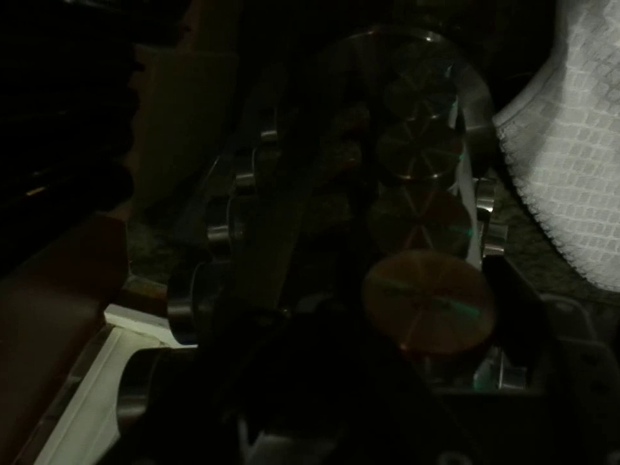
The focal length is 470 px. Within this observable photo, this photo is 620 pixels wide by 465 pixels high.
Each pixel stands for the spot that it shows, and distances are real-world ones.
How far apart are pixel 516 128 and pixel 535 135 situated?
0.02 m

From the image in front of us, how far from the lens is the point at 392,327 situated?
0.430ft

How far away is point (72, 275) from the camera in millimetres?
498

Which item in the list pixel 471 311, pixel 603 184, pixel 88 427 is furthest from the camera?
pixel 88 427

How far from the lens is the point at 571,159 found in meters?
0.40

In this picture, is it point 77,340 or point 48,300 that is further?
point 77,340

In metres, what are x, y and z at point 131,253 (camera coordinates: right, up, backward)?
(-0.227, -0.027, -0.616)

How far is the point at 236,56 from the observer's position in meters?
0.40

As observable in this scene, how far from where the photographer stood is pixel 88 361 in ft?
1.83

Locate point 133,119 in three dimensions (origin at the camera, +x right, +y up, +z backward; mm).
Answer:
(-86, 56, -237)

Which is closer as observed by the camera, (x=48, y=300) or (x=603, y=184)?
(x=603, y=184)

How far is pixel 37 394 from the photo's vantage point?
0.49 metres

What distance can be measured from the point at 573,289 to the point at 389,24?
355 mm

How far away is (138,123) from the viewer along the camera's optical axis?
0.784ft

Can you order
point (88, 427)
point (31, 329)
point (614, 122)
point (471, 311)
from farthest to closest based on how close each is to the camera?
point (88, 427)
point (31, 329)
point (614, 122)
point (471, 311)

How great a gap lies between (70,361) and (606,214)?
57.9 centimetres

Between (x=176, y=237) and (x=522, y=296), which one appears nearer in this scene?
(x=522, y=296)

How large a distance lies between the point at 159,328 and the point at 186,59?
394mm

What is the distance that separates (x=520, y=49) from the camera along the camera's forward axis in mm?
361

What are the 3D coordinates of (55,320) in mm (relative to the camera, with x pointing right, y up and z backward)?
(-255, -88, -489)

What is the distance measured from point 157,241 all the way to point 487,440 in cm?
56.1

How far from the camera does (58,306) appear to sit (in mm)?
488
